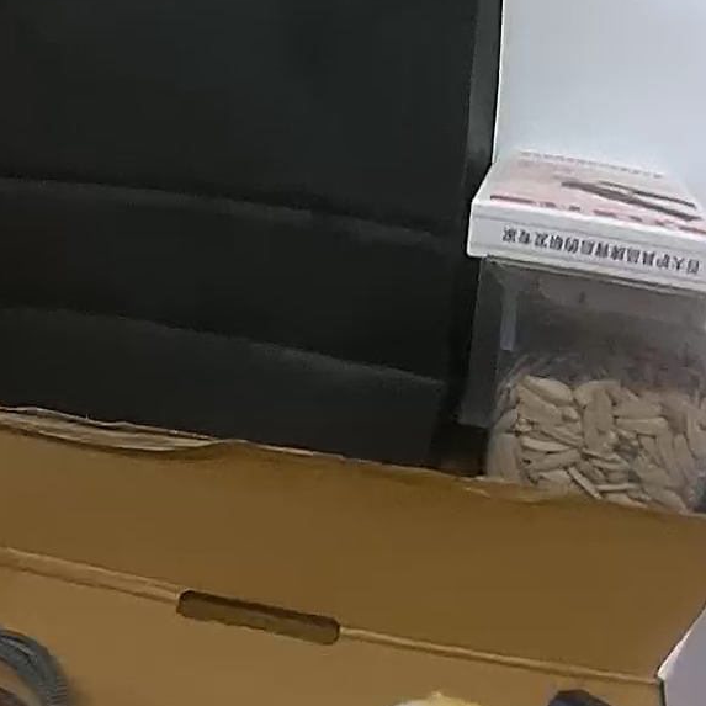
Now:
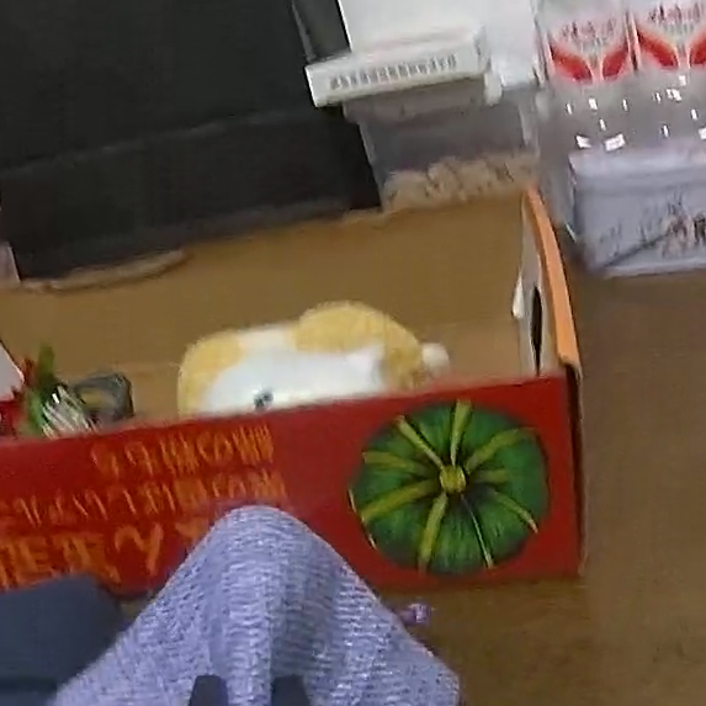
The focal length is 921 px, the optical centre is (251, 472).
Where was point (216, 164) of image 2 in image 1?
[275, 270]
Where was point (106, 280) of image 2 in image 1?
[73, 437]
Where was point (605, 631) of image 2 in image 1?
out of view
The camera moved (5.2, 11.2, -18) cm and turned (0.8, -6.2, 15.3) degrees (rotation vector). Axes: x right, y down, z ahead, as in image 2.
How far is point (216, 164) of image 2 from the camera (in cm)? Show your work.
Same point in image 1: (275, 270)
Lens distortion: too large to triangulate
Depth: about 57.1 cm
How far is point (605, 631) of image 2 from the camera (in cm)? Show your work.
Same point in image 1: out of view, so can't triangulate
Depth: about 24.7 cm
